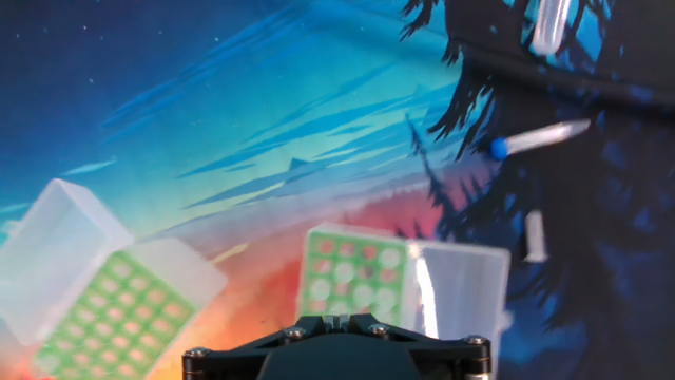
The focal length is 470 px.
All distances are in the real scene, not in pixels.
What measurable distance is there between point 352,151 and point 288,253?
5.33 inches

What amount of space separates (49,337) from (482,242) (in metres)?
0.428

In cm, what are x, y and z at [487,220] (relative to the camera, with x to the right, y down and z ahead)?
(16.1, 2.6, 52.7)

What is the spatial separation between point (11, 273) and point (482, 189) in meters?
0.499

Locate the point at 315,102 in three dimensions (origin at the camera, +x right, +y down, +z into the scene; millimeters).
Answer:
(-29, -104, 527)

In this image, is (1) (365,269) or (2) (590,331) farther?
(2) (590,331)

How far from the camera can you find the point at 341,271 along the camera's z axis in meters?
0.390

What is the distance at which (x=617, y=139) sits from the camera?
1.707 feet

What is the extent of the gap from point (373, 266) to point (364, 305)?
0.033 meters

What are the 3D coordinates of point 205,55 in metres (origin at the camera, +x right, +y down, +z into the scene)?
(-0.151, -0.156, 0.528)

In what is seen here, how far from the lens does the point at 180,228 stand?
0.536m

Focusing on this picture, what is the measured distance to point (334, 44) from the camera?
1.718 ft

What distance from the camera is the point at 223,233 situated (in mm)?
535

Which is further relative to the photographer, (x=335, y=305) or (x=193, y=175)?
(x=193, y=175)

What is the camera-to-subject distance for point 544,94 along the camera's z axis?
0.519 metres

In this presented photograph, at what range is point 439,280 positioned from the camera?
1.608 feet

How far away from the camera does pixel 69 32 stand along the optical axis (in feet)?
1.741

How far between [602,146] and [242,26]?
415 mm

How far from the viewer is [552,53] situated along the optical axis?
1.692 ft

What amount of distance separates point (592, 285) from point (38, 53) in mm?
667

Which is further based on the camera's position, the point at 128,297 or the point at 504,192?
the point at 504,192
